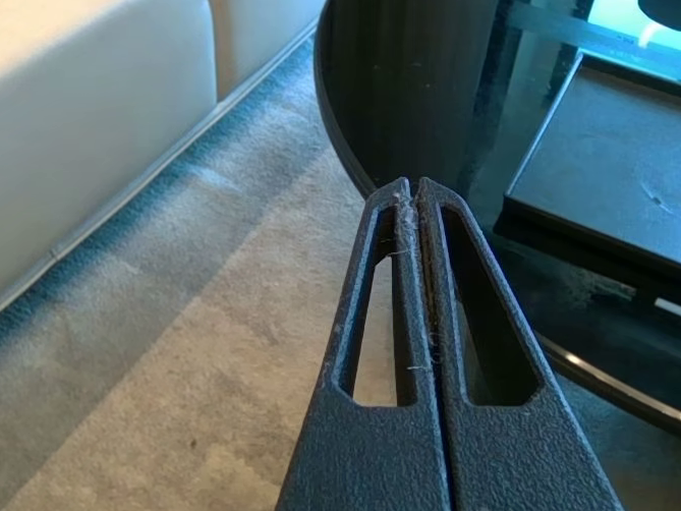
Depth reading at the carpet at (142,411)? Measure in mm.
Answer: 888 mm.
Depth reading at the spot at pixel (546,124)? Measure in mm.
Answer: 592 mm.
Depth reading at the spot at pixel (354,92)? Measure in mm.
Answer: 628 mm.
Depth reading at the spot at pixel (101,400)? Measure in mm.
Answer: 898 mm.
Depth reading at the spot at pixel (664,452)? Measure in mm.
Answer: 866 mm.
Depth reading at the spot at pixel (584,207)? Measure in mm.
Answer: 528 mm.
How far away does the spot at pixel (53,274) sit from the point where this was shot? Measure in mm.
Answer: 1038 mm.
